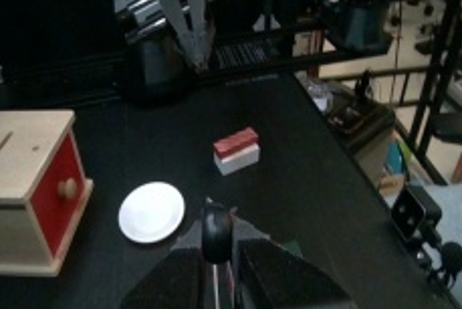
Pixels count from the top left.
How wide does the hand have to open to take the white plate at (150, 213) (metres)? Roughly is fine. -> about 0.10 m
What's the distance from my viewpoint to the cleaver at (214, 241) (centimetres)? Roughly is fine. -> about 12 cm
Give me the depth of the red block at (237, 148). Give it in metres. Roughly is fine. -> about 0.53 m
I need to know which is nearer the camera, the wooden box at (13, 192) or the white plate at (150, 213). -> the wooden box
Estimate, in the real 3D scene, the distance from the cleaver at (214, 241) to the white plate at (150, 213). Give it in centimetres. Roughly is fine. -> about 36 cm
